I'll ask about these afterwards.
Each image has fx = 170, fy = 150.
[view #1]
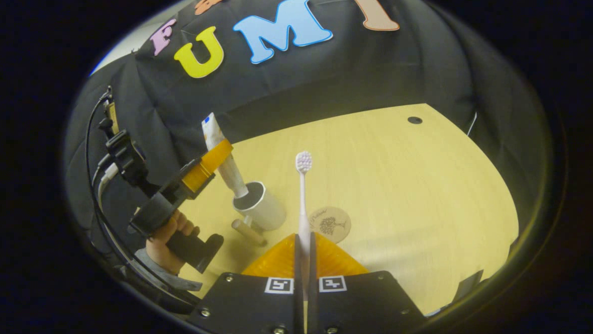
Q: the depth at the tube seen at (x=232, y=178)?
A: I'd estimate 228 mm.
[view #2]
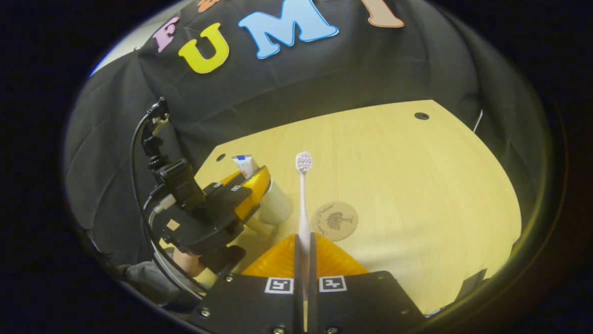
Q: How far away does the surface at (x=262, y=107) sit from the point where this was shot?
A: 722 mm, roughly.
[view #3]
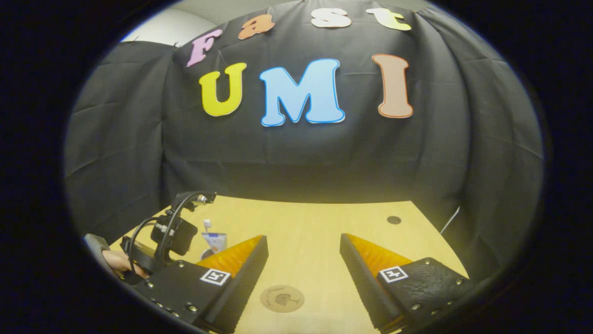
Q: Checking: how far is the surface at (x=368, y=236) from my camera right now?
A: It's roughly 414 mm from the lens.
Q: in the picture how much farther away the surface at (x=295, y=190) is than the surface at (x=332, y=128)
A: The surface at (x=295, y=190) sits 125 mm further back.
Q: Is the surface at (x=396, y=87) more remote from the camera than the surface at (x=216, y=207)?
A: nope
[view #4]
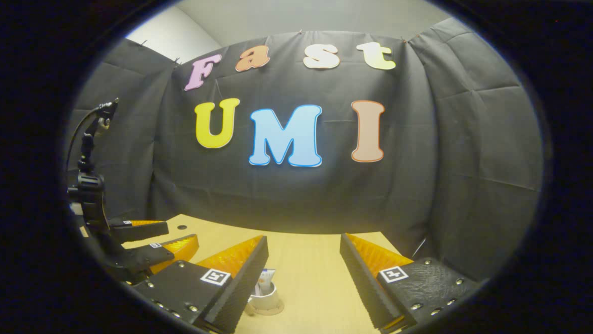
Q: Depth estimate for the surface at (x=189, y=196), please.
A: That's 858 mm.
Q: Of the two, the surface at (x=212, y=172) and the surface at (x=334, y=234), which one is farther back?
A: The surface at (x=212, y=172), by depth.
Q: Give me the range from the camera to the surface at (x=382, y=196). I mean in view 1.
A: 263 mm from the camera.
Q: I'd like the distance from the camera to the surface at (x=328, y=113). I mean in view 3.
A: About 582 mm from the camera.
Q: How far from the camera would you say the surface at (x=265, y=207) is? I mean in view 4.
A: Somewhere near 774 mm.
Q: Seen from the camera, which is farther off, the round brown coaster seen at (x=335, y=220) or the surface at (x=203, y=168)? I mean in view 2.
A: The more distant is the surface at (x=203, y=168).
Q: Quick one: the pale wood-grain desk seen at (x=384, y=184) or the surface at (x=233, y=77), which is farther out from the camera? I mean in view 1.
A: The surface at (x=233, y=77), I'd say.
